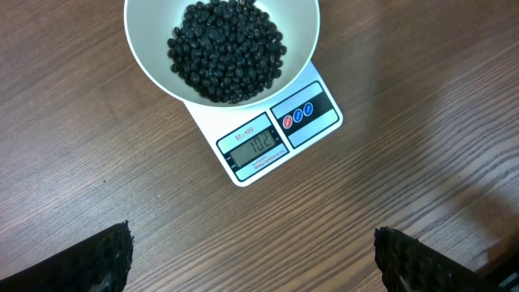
In the left-right direction, the bowl located at x=150, y=40 is displaced from the claw by 104 millimeters left.
Relative to where the jaws point in the wrist view, the bowl located at x=150, y=40 is 53 millimeters up.
The remaining forward travel before the fingers are even with the bowl located at x=150, y=40 is 197 millimeters.
